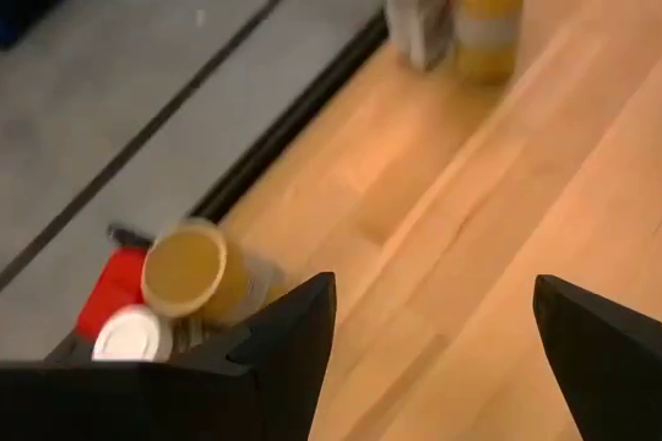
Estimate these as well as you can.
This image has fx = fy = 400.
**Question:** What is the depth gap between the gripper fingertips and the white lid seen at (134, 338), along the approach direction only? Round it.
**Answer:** about 10 cm

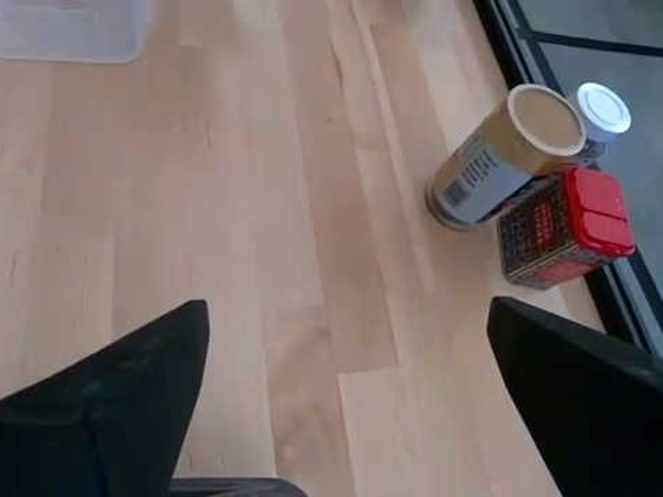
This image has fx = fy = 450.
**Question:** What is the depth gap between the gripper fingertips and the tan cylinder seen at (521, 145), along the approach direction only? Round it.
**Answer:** about 19 cm

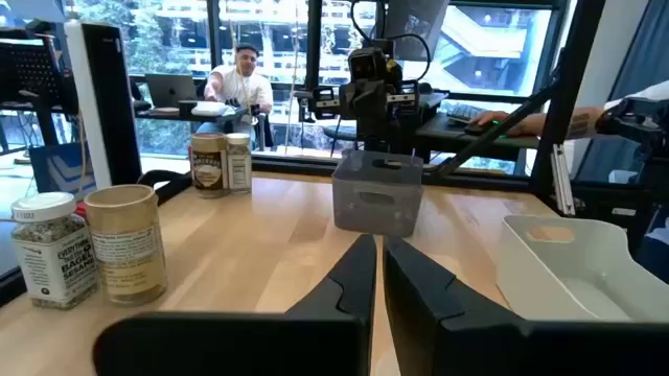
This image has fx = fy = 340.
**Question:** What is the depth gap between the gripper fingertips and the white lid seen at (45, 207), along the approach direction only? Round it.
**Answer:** about 18 cm

